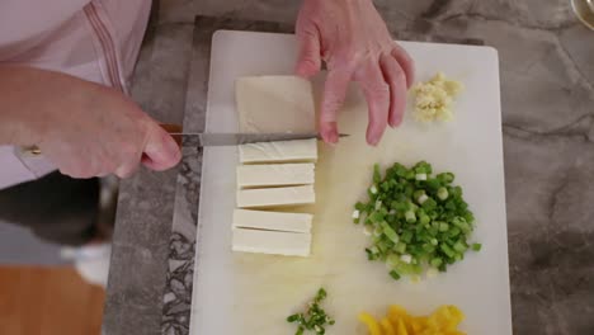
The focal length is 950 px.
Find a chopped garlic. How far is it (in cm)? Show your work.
Pixel: (435, 98)
Opposite edges: (418, 119), (449, 80)
Size in the image = √((449 - 418)² + (119 - 80)²) = 50 px
Actual size ≈ 5.0 cm
Depth = focal length × actual size / size in the image = 950 × 5.0 / 50 = 95.0 cm
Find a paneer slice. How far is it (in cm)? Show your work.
Pixel: (272, 243)
Opposite edges: (232, 239), (310, 245)
Size in the image = √((310 - 232)² + (245 - 239)²) = 78 px
Actual size ≈ 7.2 cm
Depth = focal length × actual size / size in the image = 950 × 7.2 / 78 = 87.7 cm
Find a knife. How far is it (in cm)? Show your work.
Pixel: (217, 138)
Opposite edges: (22, 149), (344, 133)
Size in the image = √((344 - 22)² + (149 - 133)²) = 322 px
Actual size ≈ 30.7 cm
Depth = focal length × actual size / size in the image = 950 × 30.7 / 322 = 90.6 cm
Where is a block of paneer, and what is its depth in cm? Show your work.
Pixel: (272, 221)
Opposite edges: (234, 218), (310, 223)
Size in the image = √((310 - 234)² + (223 - 218)²) = 76 px
Actual size ≈ 7.1 cm
Depth = focal length × actual size / size in the image = 950 × 7.1 / 76 = 88.8 cm
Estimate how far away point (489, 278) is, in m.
0.911
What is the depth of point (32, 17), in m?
0.776
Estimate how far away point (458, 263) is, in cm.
91.2
